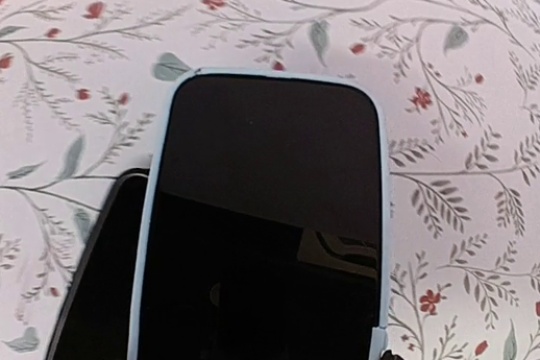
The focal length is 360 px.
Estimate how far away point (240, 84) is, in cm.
11.2
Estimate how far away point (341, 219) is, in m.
0.101
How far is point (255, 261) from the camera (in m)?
0.098
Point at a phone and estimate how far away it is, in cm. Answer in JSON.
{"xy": [260, 301], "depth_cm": 9.6}
